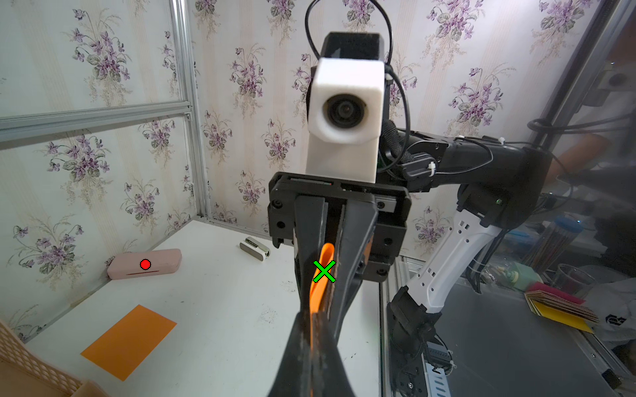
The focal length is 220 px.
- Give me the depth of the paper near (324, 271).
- 10.1cm
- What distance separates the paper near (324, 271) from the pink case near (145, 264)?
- 71.5cm
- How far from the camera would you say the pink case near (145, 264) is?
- 61.8cm
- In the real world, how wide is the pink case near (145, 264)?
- 7.0cm
